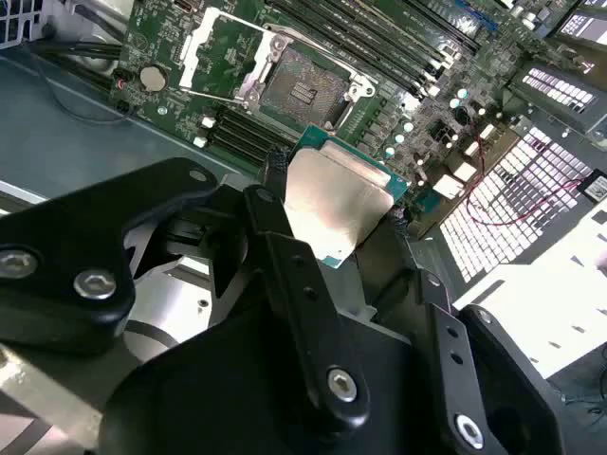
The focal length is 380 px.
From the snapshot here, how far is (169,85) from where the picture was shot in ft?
1.028

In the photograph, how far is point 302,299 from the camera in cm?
7.5

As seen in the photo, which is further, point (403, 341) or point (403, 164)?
point (403, 164)

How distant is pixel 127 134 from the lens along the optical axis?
12.05 inches

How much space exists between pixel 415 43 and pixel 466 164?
108mm

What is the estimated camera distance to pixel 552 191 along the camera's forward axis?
0.246 m

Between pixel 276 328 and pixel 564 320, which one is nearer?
pixel 276 328

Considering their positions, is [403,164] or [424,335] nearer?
[424,335]

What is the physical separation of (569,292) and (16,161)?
566mm

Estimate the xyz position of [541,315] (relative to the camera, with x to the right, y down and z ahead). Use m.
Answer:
(0.311, 0.116, 0.484)

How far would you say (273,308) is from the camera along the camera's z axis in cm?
7.6

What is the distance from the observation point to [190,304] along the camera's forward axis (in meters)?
0.424

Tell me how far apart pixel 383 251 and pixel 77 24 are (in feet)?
1.048

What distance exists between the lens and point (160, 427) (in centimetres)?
5.1

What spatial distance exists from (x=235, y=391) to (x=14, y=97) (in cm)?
31.0

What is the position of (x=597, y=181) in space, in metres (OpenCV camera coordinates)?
(0.175, -0.026, 0.221)

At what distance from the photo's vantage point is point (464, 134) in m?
0.329

